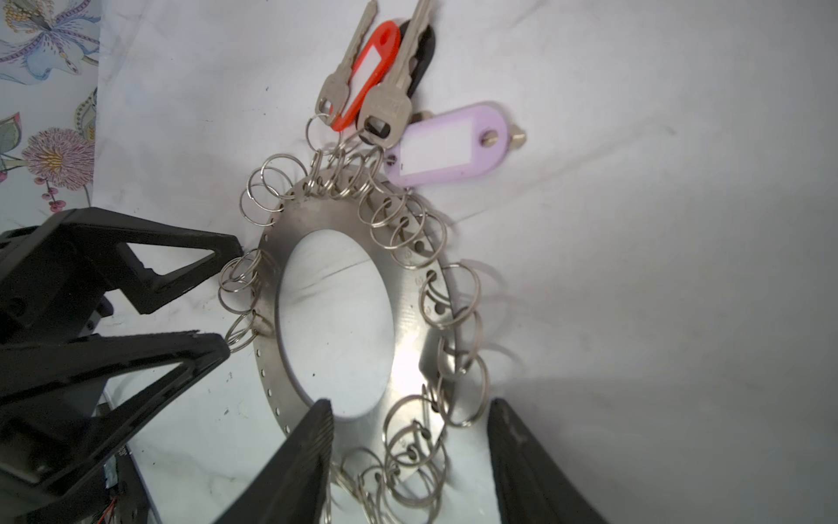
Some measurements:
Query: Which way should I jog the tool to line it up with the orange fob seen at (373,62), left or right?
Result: left
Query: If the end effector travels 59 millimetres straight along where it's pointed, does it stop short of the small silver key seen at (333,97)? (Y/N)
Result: Y
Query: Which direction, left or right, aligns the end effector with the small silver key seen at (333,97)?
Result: left
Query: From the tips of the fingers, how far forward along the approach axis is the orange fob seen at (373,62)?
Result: 8.5 centimetres
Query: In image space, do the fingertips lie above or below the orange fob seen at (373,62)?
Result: below
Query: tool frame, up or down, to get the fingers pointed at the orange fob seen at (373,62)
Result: up
